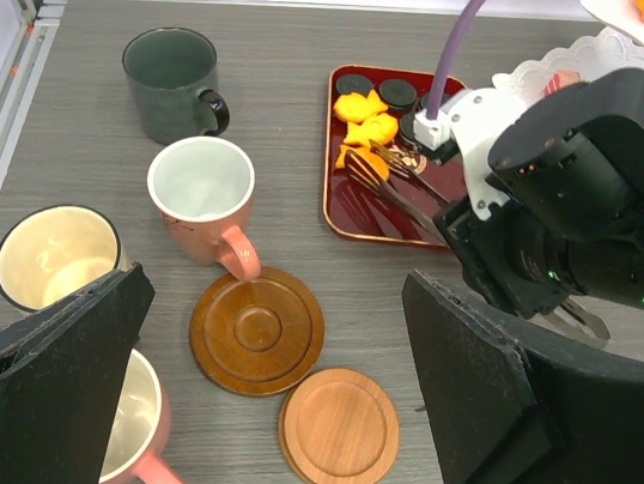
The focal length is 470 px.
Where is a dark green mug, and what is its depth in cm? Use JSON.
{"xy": [170, 62], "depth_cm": 49.1}
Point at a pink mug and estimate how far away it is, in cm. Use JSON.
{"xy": [202, 175], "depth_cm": 40.6}
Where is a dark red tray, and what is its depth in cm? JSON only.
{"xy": [357, 215], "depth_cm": 47.0}
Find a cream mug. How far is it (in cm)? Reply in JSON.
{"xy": [59, 248], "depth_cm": 37.8}
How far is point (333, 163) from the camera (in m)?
0.501
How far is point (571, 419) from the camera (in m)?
0.067
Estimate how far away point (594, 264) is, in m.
0.234
